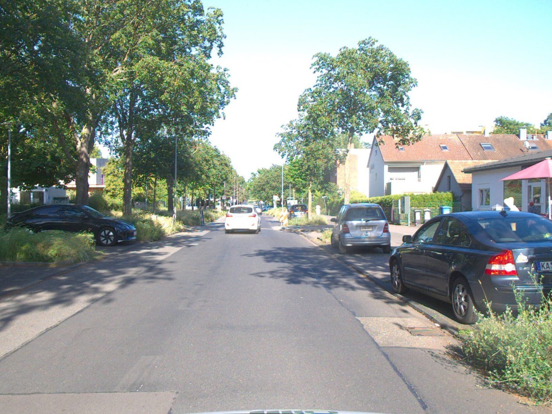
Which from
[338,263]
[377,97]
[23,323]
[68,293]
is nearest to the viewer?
[23,323]

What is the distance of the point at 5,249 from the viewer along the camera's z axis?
47.5 ft

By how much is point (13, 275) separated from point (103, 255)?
15.4 ft

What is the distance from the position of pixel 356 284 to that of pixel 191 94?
1710 cm

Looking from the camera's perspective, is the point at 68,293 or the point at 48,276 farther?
the point at 48,276

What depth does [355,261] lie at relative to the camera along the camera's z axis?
15876 mm

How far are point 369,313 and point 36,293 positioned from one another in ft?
19.6

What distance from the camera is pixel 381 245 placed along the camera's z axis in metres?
18.5

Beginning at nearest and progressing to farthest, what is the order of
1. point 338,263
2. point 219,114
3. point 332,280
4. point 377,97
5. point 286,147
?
1. point 332,280
2. point 338,263
3. point 377,97
4. point 219,114
5. point 286,147

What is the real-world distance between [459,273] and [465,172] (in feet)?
112

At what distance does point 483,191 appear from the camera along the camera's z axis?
36.0 m

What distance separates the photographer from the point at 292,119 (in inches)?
1581

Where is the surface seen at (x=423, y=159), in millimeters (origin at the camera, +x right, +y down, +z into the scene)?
(16190, -4923, 61311)

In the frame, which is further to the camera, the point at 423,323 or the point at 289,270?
the point at 289,270

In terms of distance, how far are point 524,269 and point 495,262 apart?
33cm

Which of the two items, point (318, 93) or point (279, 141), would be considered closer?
point (318, 93)

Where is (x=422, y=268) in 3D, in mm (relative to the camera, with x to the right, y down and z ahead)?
(2354, 941, 9006)

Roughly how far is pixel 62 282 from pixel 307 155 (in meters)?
31.1

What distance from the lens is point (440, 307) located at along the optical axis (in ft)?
28.6

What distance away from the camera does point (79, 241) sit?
15.5 metres

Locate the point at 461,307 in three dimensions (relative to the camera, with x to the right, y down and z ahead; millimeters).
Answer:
(2557, 1323, 7748)

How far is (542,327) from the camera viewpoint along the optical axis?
5004 millimetres

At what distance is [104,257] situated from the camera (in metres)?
16.3
